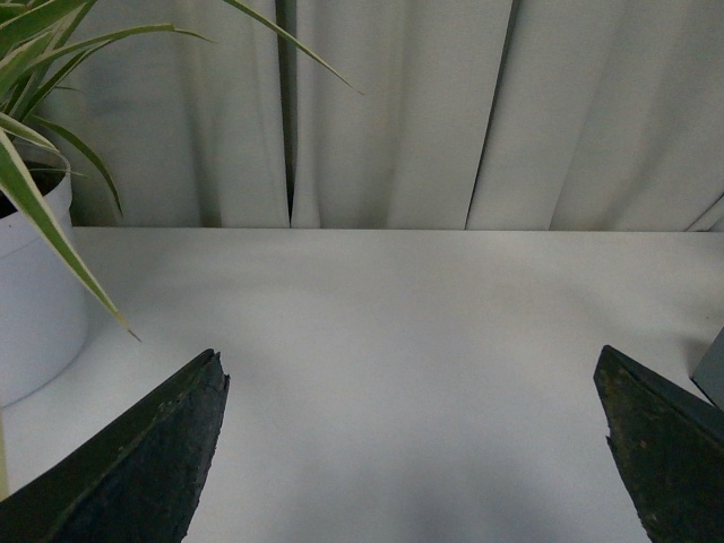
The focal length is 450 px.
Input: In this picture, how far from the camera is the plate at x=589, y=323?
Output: Plate not found
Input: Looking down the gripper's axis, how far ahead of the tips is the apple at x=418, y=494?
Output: Not in this picture
